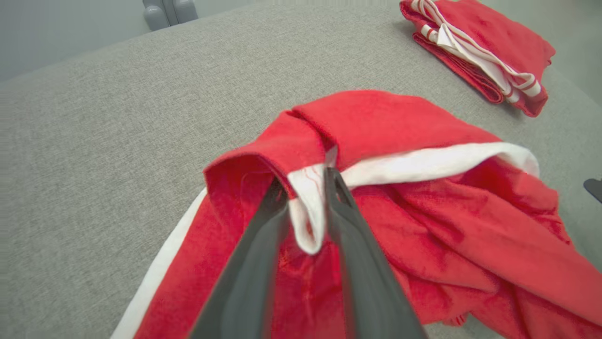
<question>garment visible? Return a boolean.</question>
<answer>true</answer>
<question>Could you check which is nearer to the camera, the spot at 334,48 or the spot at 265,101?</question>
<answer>the spot at 265,101</answer>
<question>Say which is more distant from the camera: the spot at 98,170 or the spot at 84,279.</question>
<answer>the spot at 98,170</answer>
